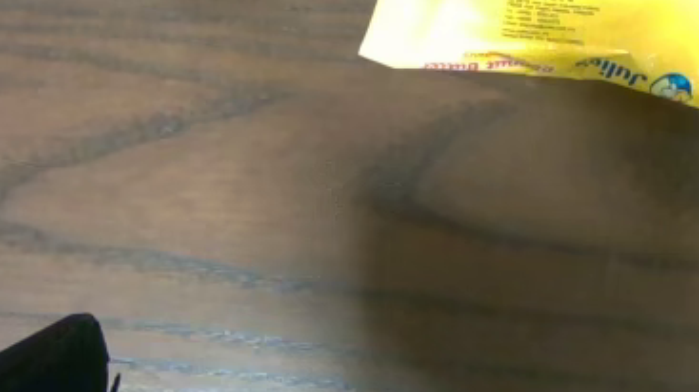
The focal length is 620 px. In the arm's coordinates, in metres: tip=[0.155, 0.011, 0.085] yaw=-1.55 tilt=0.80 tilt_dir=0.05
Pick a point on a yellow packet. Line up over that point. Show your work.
Yellow packet: at (503, 4)
Spot straight below the gripper: (406, 366)
Offset right in the picture: about 0.031 m
Offset up in the picture: about 0.111 m
Picture right, in the arm's axes = (cos(yaw), sin(yaw)) = (cos(-1.55), sin(-1.55)) = (0.021, -1.000)
Picture up, in the arm's axes = (-sin(yaw), cos(yaw)) = (1.000, 0.021)
Move = offset right * picture right + offset up * picture up = 0.031 * (0.021, -1.000) + 0.111 * (1.000, 0.021) = (0.112, -0.029) m
Goal = tip + move = (0.155, 0.011) + (0.112, -0.029) = (0.267, -0.018) m
Distance to move = sqrt(0.112^2 + (-0.029)^2) = 0.116 m
Lined up to begin with (within 0.02 m)? 0.116 >= 0.02, so no
